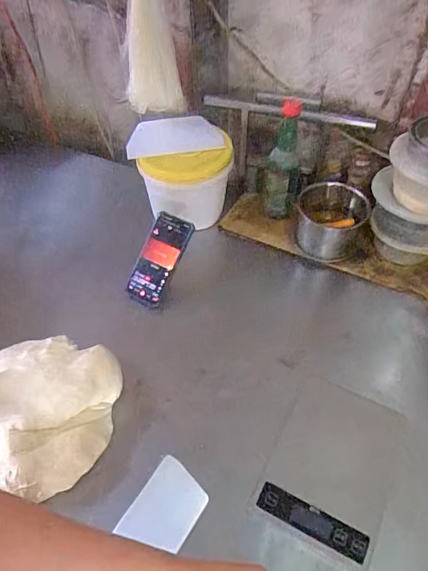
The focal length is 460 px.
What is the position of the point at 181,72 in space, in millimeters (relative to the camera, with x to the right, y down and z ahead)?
(-73, -481, 1038)

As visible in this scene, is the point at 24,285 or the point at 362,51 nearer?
the point at 362,51

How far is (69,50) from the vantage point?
104.9 centimetres

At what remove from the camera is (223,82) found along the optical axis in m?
1.026

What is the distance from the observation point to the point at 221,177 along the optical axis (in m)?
0.928

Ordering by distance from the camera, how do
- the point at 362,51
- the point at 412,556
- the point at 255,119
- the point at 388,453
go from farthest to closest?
the point at 255,119 → the point at 362,51 → the point at 388,453 → the point at 412,556

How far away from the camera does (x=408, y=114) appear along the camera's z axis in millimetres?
862

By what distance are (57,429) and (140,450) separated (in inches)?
4.97

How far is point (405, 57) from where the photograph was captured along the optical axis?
31.80 inches

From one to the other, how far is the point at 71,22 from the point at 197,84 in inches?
11.71

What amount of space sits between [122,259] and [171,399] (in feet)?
1.085

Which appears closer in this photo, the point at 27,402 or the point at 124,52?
the point at 27,402

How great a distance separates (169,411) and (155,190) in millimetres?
422

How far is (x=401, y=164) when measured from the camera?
83.7 centimetres

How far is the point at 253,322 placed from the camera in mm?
847

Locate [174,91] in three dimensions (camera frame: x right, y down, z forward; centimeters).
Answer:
(-9.5, -46.5, 109.8)

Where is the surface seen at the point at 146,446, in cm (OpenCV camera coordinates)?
(-10.1, 23.9, 68.2)

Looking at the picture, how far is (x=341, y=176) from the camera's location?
97.9cm

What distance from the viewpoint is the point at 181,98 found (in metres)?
1.106

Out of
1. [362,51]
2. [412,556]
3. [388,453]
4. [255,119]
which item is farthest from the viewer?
[255,119]

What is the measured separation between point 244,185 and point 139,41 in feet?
1.253

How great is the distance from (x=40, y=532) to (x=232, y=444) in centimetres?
33.5

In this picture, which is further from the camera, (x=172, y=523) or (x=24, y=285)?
(x=24, y=285)
